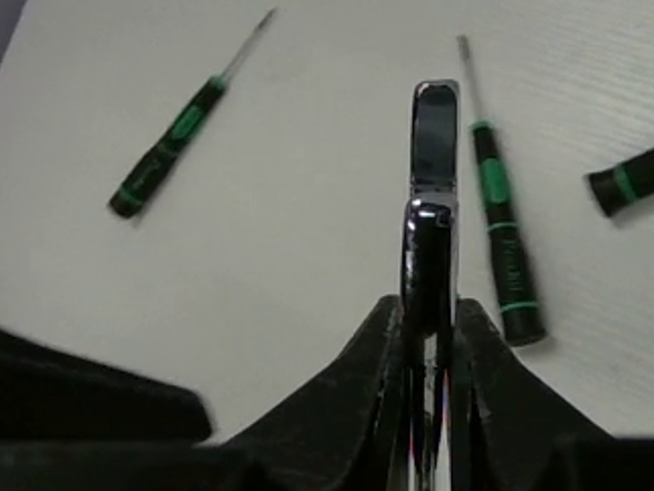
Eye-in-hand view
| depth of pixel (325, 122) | 402mm |
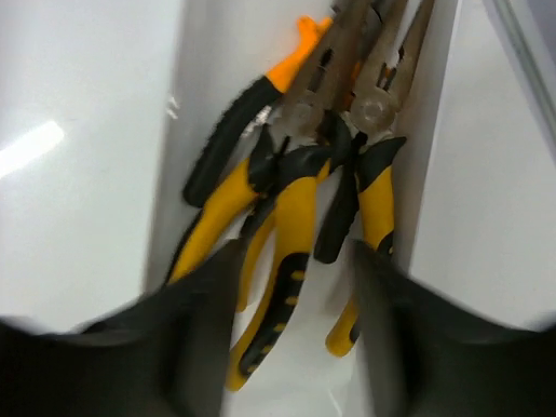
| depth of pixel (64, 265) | 179mm |
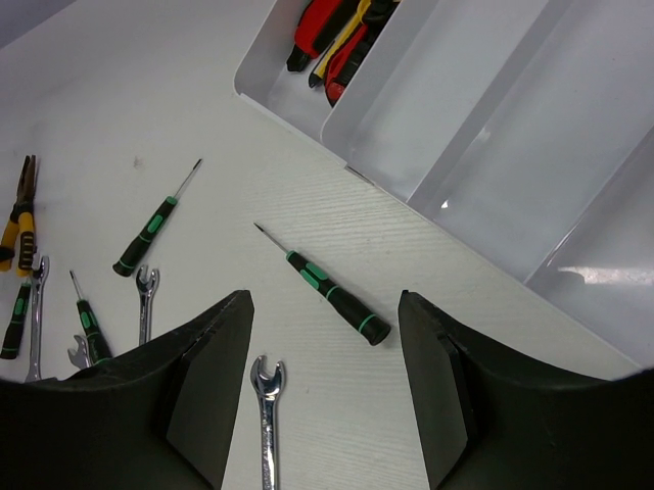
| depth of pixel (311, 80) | 317mm |
